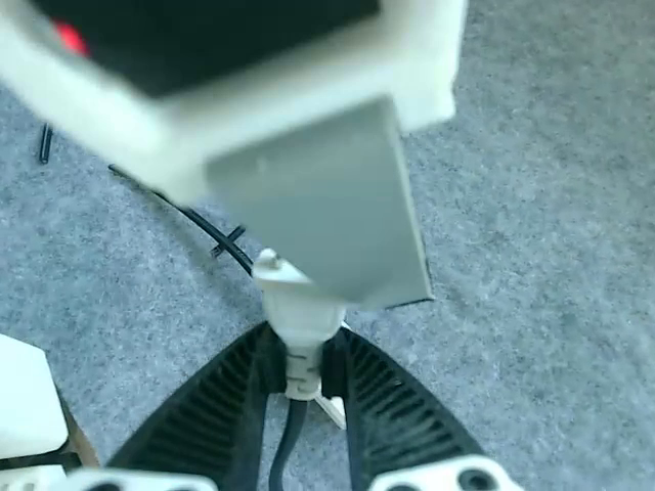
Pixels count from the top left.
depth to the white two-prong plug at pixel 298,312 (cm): 11.2
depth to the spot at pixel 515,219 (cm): 24.2
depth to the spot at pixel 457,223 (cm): 23.9
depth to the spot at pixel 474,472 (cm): 7.6
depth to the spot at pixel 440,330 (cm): 21.6
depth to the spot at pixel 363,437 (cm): 8.6
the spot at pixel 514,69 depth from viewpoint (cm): 28.5
